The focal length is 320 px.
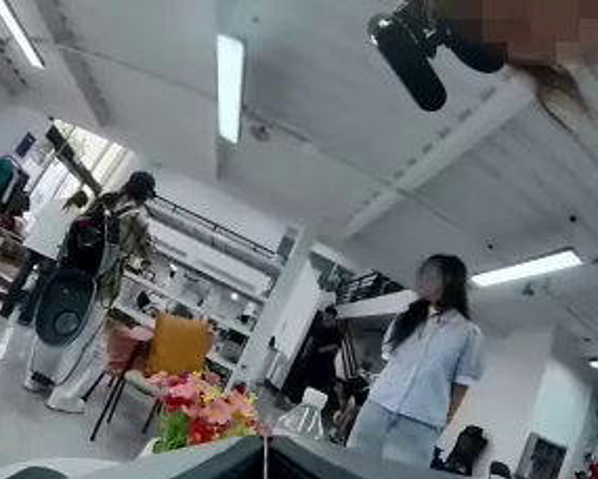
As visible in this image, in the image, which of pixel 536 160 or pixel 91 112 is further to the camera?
pixel 91 112

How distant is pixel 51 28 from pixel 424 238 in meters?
4.809

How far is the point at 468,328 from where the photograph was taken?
4.182ft

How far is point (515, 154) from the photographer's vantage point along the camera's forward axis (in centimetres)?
222.1

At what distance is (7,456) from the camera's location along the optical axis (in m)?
0.825

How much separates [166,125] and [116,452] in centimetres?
373.5

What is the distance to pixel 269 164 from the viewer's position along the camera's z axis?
3.832 metres

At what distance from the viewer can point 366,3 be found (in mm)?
1755

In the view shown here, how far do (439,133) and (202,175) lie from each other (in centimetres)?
345.1

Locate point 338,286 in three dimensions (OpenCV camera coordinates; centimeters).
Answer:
(67.5, 78.2, 526.0)

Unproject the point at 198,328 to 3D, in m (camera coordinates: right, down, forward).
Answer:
(-0.671, 0.592, 1.984)

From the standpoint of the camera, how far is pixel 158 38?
2.553 m

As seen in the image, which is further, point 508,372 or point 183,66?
point 508,372

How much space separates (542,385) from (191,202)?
620.3 cm

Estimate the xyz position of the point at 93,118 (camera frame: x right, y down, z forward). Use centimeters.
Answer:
(-294.0, -185.9, 400.2)

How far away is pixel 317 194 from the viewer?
157.21 inches

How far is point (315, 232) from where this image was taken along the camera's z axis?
14.507 feet

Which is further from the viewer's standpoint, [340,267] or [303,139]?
[340,267]

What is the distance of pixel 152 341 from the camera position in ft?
5.804

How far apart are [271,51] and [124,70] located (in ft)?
6.208

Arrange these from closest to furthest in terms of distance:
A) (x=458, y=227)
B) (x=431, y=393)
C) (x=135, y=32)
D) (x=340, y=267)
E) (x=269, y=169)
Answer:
(x=431, y=393), (x=135, y=32), (x=458, y=227), (x=269, y=169), (x=340, y=267)

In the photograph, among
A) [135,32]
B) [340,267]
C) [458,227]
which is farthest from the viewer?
[340,267]

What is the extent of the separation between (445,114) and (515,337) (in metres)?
3.899
